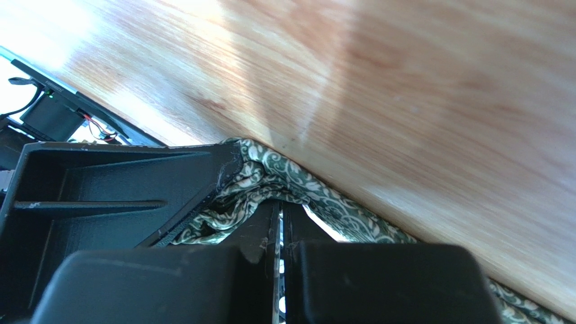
- farther object (point 324,129 | point 100,98): Point 100,98
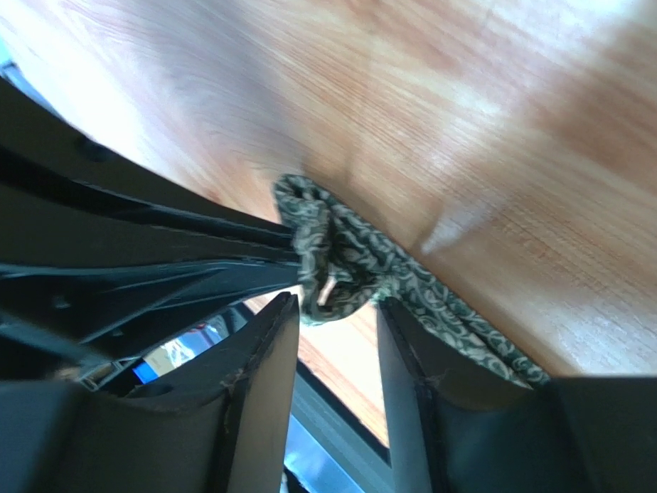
- farther object (point 141,43 | point 126,136): Point 126,136
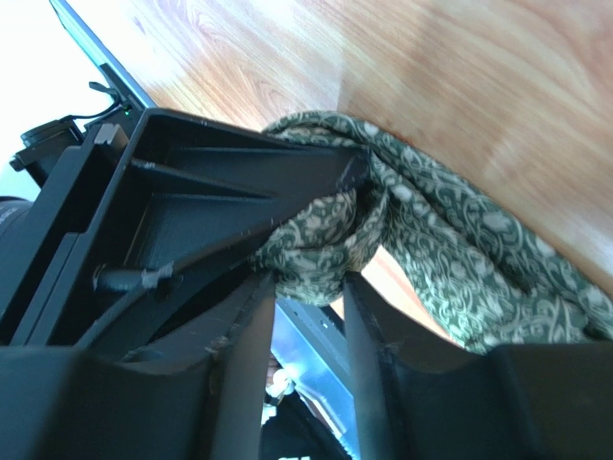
- farther object (point 603,87 | point 483,293): Point 483,293
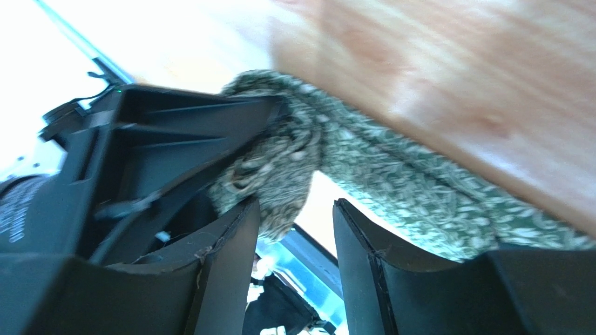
- farther object (point 492,129 | point 134,224): Point 134,224
